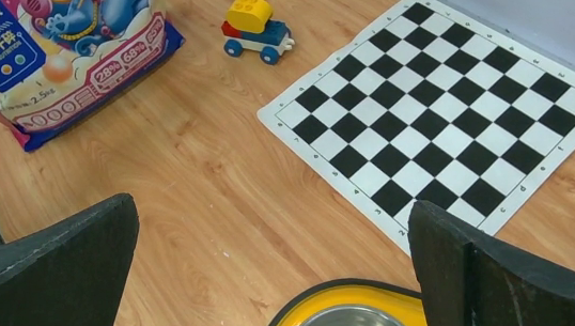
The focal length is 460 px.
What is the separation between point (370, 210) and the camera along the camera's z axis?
547 mm

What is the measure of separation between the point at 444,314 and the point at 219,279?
0.448m

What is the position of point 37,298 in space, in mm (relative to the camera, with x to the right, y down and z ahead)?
(-50, 27, 92)

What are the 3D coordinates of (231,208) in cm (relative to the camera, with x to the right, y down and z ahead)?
(-7.1, 5.8, 58.2)

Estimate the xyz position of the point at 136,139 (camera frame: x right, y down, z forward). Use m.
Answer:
(-0.221, -0.035, 0.670)

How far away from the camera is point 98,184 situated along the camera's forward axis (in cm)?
63.8

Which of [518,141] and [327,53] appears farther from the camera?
[327,53]

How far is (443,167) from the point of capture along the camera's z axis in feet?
1.834

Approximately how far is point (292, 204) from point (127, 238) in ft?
1.420

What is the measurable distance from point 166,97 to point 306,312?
0.402 metres

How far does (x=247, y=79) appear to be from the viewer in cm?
69.3

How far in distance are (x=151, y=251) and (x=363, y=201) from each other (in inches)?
10.58

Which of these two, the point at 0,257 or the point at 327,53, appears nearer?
the point at 0,257

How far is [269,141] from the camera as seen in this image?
625 mm

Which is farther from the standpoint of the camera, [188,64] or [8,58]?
[188,64]

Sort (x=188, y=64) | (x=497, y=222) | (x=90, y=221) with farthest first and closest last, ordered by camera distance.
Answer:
1. (x=188, y=64)
2. (x=497, y=222)
3. (x=90, y=221)

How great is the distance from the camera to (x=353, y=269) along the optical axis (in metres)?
0.514

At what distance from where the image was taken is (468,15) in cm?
68.2

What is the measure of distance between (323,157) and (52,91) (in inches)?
14.94

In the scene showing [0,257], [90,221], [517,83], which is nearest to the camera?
[0,257]

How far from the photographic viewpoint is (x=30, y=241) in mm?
104

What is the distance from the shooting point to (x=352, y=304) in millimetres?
453

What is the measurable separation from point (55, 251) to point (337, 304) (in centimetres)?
39.2
